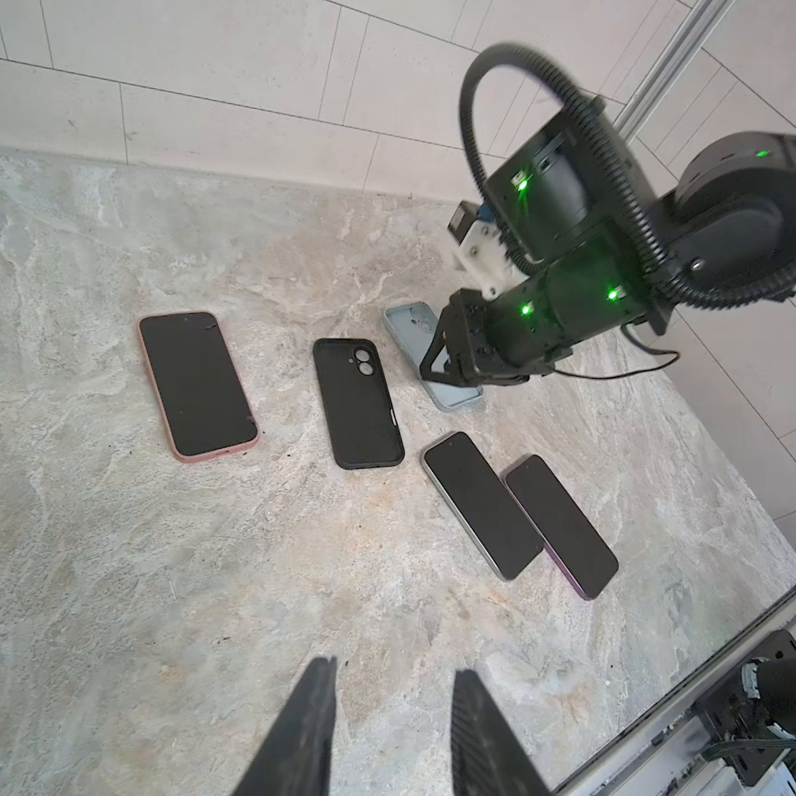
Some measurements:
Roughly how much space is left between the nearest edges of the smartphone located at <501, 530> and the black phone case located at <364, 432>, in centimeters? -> 2
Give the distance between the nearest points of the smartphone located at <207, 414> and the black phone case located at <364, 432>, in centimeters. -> 7
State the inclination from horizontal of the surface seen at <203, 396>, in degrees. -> 0
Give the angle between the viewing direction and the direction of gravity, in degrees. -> 43
